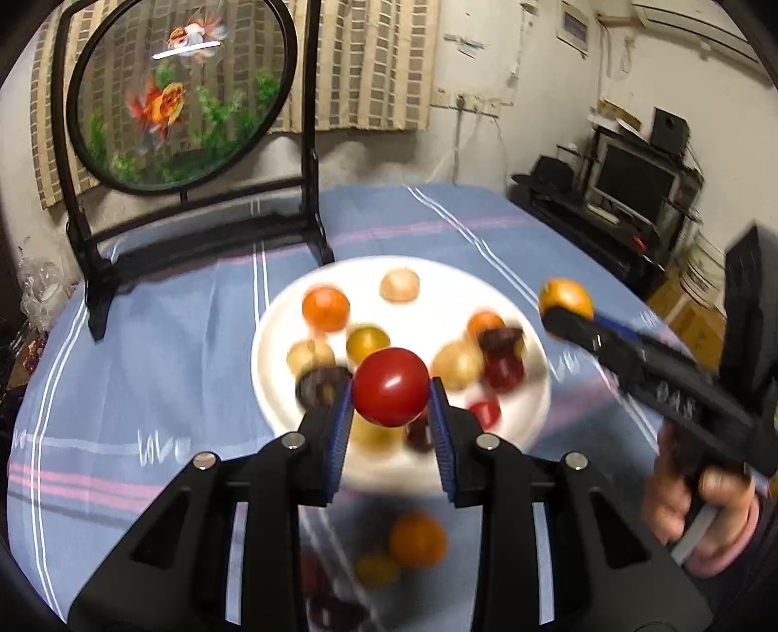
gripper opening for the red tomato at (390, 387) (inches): 1.2
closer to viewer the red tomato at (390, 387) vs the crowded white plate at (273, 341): red tomato
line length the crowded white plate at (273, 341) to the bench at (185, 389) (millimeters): 96
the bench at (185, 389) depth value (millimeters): 212
